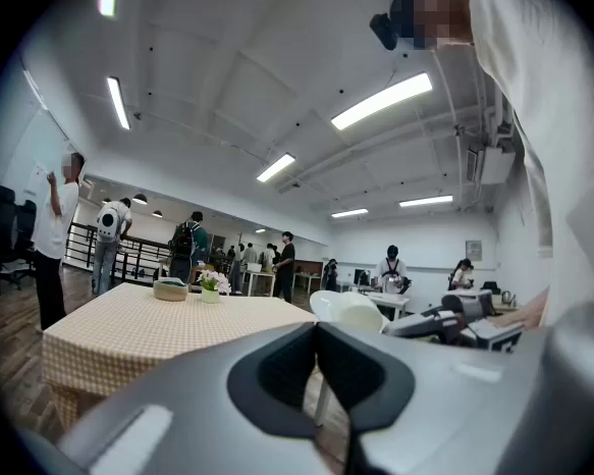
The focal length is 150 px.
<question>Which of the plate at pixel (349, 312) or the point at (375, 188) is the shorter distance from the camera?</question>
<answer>The plate at pixel (349, 312)</answer>
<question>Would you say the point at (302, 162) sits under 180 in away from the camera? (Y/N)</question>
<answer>Y</answer>
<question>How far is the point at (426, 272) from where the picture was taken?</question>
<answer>347.6 cm</answer>
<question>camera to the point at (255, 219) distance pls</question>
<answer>442.6 cm</answer>
